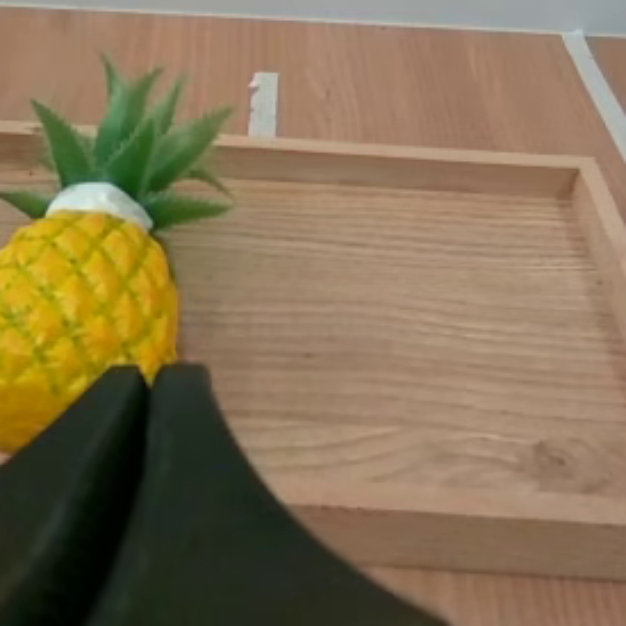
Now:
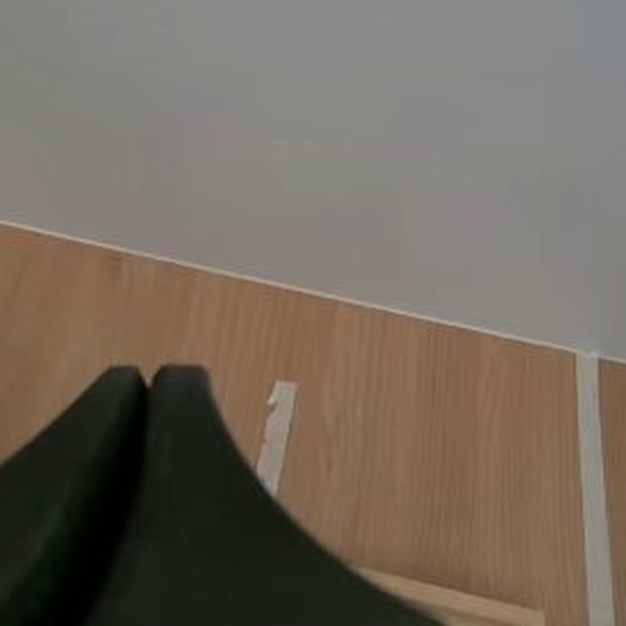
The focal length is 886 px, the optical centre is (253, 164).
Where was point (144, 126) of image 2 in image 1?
out of view
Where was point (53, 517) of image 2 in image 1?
on the gripper
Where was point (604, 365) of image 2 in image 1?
[591, 39]
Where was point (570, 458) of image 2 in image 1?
[579, 96]
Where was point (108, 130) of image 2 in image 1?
out of view
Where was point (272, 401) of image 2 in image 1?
[253, 85]
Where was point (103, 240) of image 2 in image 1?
out of view
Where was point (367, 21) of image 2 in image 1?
out of view
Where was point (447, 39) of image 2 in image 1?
out of view
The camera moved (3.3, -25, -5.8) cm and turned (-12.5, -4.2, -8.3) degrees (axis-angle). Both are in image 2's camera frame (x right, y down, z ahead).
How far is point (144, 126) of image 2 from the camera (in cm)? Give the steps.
Match in image 1: out of view, so can't triangulate
Depth by eye ≈ 42.3 cm
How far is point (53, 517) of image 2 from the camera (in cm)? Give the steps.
Match in image 1: it moves with the camera, so can't triangulate
Depth by eye ≈ 7.2 cm
